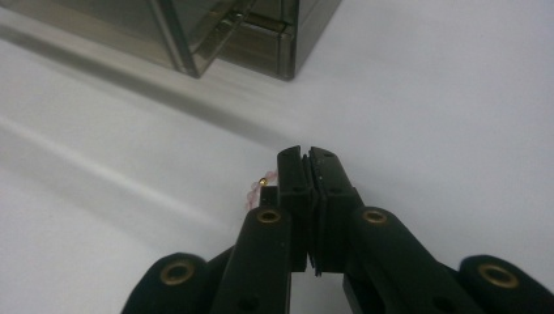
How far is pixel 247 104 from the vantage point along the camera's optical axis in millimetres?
166

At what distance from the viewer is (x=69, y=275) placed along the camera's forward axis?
11.8 centimetres

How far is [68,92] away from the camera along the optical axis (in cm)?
16.9

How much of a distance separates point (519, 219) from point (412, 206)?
0.05 meters

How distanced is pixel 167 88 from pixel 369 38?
138mm

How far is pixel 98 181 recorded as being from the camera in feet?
0.46

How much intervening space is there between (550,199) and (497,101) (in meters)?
0.06

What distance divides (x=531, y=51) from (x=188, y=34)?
0.760 ft

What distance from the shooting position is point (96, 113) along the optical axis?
0.529 feet

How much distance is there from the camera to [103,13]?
7.6 cm

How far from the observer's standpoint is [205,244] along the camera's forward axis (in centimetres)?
12.5

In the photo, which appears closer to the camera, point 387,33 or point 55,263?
point 55,263

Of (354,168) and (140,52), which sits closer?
(140,52)

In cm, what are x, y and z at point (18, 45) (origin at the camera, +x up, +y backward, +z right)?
(7.4, -18.9, -17.2)

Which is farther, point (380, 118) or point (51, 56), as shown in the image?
point (51, 56)

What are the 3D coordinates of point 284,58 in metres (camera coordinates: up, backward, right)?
(0.055, -0.158, 0.004)

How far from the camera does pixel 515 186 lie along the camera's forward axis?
141 mm

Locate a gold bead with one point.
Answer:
[261, 181]
